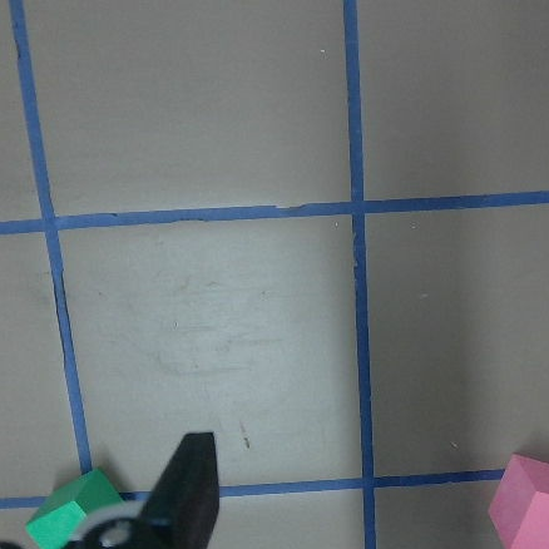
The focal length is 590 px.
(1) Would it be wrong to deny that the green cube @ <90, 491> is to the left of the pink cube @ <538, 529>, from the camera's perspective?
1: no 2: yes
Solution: 2
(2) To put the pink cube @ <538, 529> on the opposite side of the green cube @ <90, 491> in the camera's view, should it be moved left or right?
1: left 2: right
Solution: 1
